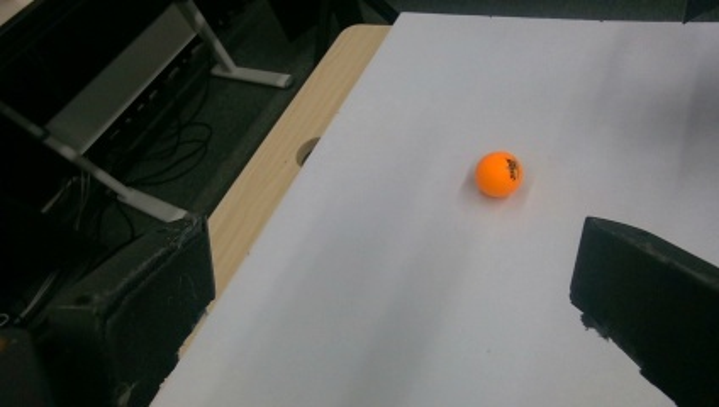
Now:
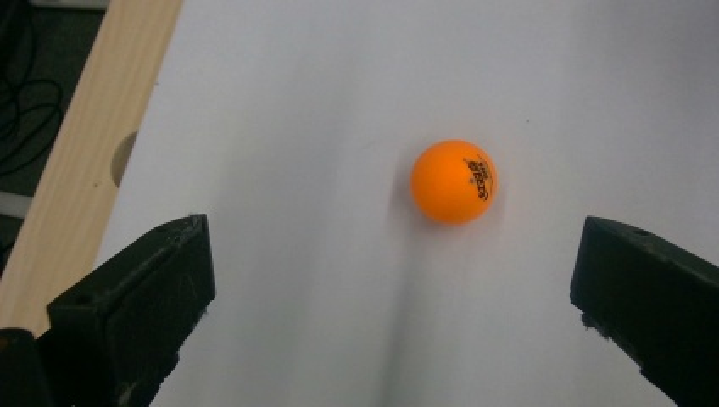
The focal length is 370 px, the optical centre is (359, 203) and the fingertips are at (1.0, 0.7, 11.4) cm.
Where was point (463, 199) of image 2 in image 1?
[502, 178]
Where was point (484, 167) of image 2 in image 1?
[515, 163]
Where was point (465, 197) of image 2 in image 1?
[503, 177]
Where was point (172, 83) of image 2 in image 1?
[346, 114]
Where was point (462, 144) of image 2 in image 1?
[504, 153]
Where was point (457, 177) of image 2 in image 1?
[499, 166]
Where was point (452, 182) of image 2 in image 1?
[496, 167]
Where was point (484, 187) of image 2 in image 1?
[513, 172]
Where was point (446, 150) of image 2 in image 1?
[496, 154]
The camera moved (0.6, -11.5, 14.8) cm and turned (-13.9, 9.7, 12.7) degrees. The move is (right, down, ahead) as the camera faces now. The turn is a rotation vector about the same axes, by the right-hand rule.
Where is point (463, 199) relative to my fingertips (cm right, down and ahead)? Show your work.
Same point in image 1: (502, 178)
Lens distortion: small
With the camera's turn undone = (502, 178) rotated by (13.9, -9.7, -12.7) degrees = (421, 64)
Shift in y = 64 − 199 = -135 px
Pixels from centre = 64 − 203 = -139 px
Depth = (focal length × move down − pixels from centre × move ahead) ÷ shift = (370 × (-11.5) − (-139) × 14.8) ÷ (-135) = (-4255 − (-2057.2)) ÷ (-135) = -2197.8 ÷ (-135) = 16.3 cm
Right of the camera = (x − centre x) × depth ÷ focal length = (463 − 359) × 16.3 ÷ 370 = 4.6 cm
Down from the camera = (y − centre y) × depth ÷ focal length = (199 − 203) × 16.3 ÷ 370 = -0.2 cm
Offset = (right, down, depth) − fingertips = (4.6, -0.2, 16.3) − (1.0, 0.7, 11.4) = (3.6, -0.9, 4.9) cm
If I closed now, would that point be between the fingertips? no
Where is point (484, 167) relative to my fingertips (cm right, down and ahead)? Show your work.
Same point in image 1: (515, 163)
Lens distortion: small
With the camera's turn undone = (515, 163) rotated by (13.9, -9.7, -12.7) degrees = (431, 45)
Shift in y = 45 − 167 = -122 px
Pixels from centre = 45 − 203 = -158 px
Depth = (focal length × move down − pixels from centre × move ahead) ÷ shift = (370 × (-11.5) − (-158) × 14.8) ÷ (-122) = (-4255 − (-2338.4)) ÷ (-122) = -1916.6 ÷ (-122) = 15.7 cm
Right of the camera = (x − centre x) × depth ÷ focal length = (484 − 359) × 15.7 ÷ 370 = 5.3 cm
Down from the camera = (y − centre y) × depth ÷ focal length = (167 − 203) × 15.7 ÷ 370 = -1.5 cm
Offset = (right, down, depth) − fingertips = (5.3, -1.5, 15.7) − (1.0, 0.7, 11.4) = (4.3, -2.2, 4.3) cm
If I closed now, would that point be between the fingertips? no
